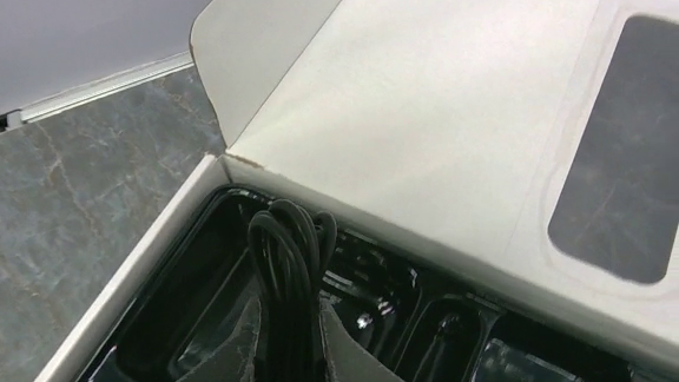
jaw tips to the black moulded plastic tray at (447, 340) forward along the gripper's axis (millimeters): 10
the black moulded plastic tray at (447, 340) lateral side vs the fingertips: right
